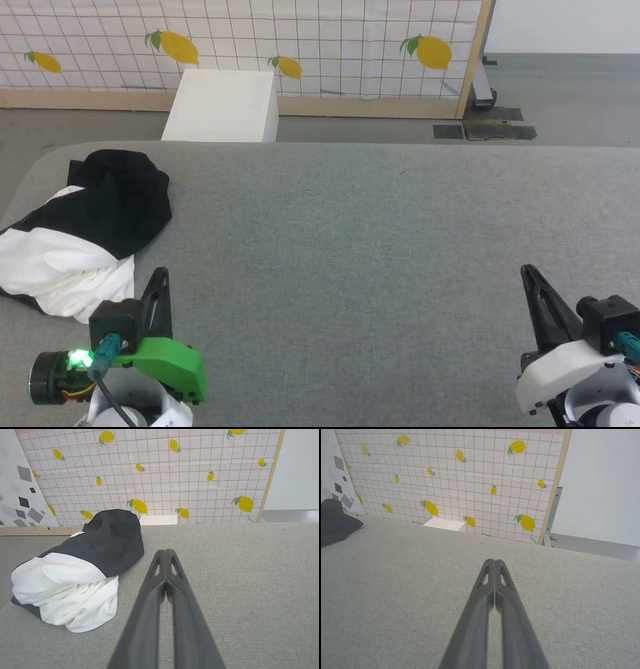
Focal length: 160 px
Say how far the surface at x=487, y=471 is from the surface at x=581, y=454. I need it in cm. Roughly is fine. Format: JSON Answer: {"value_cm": 46}
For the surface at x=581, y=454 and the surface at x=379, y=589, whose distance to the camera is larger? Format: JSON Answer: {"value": "surface at x=581, y=454"}
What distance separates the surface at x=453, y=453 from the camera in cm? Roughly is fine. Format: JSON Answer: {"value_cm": 78}
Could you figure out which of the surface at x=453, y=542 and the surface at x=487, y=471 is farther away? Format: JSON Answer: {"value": "surface at x=487, y=471"}
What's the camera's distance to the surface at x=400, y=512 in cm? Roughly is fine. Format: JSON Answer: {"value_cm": 108}
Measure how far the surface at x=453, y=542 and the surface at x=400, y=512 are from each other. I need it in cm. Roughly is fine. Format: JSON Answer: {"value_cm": 84}
